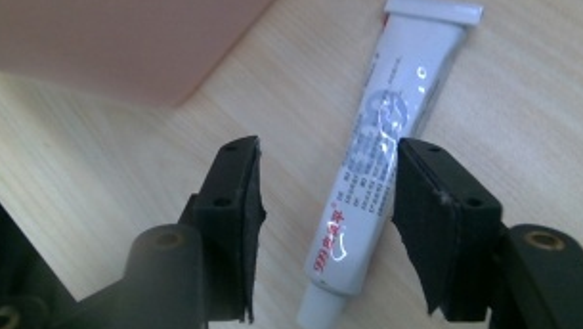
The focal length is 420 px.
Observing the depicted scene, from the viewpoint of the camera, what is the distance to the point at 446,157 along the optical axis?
9.0cm

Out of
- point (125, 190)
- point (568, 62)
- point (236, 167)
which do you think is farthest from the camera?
point (125, 190)

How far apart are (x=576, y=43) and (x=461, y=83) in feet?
0.136

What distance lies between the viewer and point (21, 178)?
197 millimetres

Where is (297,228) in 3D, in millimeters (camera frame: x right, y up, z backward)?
(2, -25, -167)

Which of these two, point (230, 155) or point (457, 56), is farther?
point (457, 56)

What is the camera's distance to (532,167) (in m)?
0.150

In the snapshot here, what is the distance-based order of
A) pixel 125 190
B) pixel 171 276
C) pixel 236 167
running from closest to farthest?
pixel 171 276 < pixel 236 167 < pixel 125 190

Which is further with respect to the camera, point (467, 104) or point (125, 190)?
point (125, 190)

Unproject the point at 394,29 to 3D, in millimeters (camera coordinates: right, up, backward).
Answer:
(40, 52, -157)

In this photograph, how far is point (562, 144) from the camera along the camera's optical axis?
148 mm

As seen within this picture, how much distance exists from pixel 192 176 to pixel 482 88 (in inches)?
4.77

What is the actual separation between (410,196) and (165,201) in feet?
0.389

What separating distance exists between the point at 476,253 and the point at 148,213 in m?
0.144

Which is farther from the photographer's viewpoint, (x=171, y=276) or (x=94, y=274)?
(x=94, y=274)

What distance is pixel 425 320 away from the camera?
0.155 meters

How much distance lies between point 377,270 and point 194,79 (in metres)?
0.105

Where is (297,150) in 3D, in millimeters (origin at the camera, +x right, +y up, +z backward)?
(2, 6, -168)

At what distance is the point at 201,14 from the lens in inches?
5.49

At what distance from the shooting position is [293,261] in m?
0.166

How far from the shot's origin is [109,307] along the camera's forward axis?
0.062m

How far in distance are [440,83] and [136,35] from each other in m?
0.108

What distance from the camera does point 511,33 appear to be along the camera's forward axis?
15.3 cm
